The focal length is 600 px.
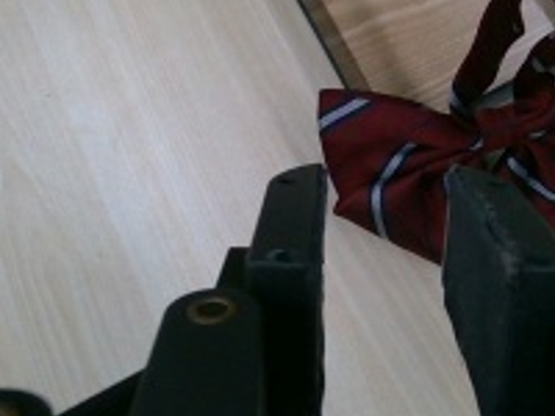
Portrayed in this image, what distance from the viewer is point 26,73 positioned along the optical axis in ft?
0.983

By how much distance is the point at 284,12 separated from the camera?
27.5 centimetres

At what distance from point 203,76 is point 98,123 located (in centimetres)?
5.5

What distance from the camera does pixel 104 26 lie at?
29.3 cm

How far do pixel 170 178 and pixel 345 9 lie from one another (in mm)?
110

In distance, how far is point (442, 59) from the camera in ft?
0.811

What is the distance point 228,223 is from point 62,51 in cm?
11.9

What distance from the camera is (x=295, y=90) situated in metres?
0.272

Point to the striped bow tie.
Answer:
[514,162]

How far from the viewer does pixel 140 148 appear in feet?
0.935

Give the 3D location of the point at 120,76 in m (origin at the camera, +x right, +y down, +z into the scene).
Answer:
(-0.074, -0.063, 0.289)

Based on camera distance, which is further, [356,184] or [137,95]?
[137,95]

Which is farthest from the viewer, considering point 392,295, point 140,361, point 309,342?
point 140,361

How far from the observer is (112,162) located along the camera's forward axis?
0.287 meters

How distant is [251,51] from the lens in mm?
277

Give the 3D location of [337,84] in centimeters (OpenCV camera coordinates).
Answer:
(2.7, -5.6, 26.8)

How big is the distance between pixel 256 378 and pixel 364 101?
15.8 centimetres

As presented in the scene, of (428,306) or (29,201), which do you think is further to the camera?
(29,201)
